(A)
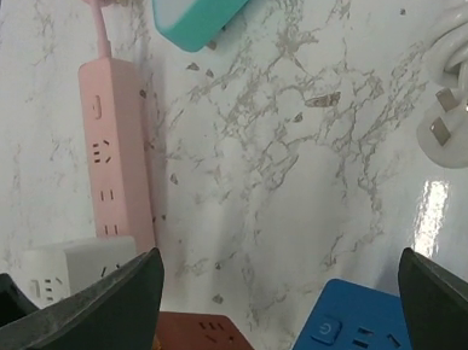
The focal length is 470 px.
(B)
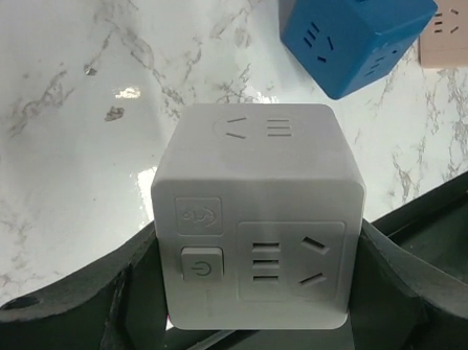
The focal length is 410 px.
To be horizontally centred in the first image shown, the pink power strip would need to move right.
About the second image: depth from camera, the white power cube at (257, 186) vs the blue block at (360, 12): closer
